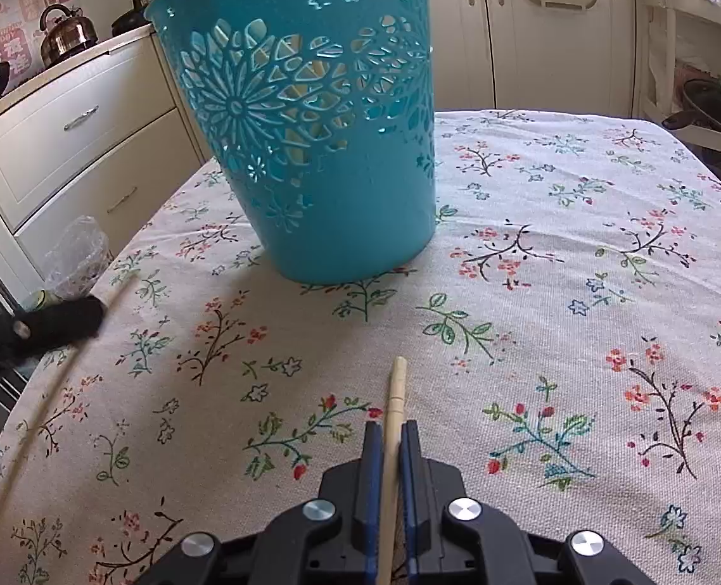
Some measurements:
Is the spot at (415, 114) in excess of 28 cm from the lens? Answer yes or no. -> No.
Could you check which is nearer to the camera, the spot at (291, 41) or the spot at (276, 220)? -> The spot at (291, 41).
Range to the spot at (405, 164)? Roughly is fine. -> 17 cm.
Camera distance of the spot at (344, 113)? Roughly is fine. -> 14 cm.
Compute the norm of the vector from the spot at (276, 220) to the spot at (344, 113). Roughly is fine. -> 6 cm.
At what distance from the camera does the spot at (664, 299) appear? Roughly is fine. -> 14 cm.
